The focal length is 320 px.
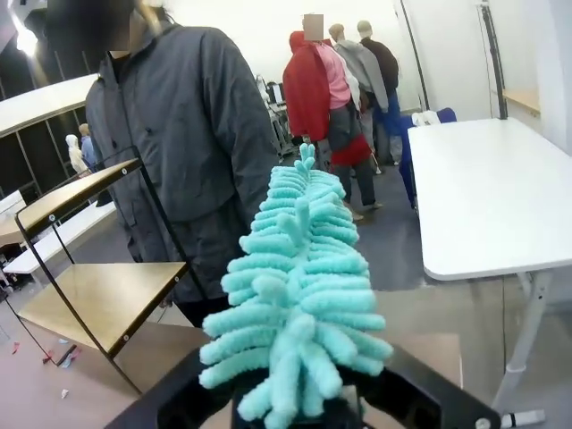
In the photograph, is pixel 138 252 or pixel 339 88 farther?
pixel 339 88

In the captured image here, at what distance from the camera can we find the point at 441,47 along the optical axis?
285.9cm

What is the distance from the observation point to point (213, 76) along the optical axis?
0.549 m

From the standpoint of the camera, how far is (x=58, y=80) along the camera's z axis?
4922mm

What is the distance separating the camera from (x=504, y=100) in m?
1.231

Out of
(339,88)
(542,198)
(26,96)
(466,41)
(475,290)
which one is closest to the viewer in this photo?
(542,198)

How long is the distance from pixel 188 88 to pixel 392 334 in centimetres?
55.9

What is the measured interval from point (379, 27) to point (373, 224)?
3.311 metres

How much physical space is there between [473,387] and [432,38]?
3336 mm

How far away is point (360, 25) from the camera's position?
8.771 ft

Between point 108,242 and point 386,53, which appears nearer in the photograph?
point 386,53

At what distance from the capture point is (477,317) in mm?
1289

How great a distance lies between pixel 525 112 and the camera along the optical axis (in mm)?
1517

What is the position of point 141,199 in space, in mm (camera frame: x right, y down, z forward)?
(-326, -53, 672)

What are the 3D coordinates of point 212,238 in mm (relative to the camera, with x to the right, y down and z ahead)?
(-159, 32, 673)

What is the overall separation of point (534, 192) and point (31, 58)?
7239mm

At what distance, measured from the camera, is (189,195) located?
0.622 m

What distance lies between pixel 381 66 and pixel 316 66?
120.9 centimetres

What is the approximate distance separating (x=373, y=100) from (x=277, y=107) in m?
2.129

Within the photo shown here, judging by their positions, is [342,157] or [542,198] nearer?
[542,198]

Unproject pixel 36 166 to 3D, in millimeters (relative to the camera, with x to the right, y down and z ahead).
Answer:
(-5177, -1170, 5143)

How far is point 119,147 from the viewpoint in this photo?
2.095 ft

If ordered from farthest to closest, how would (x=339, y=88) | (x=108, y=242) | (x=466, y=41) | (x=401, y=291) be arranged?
1. (x=108, y=242)
2. (x=466, y=41)
3. (x=339, y=88)
4. (x=401, y=291)
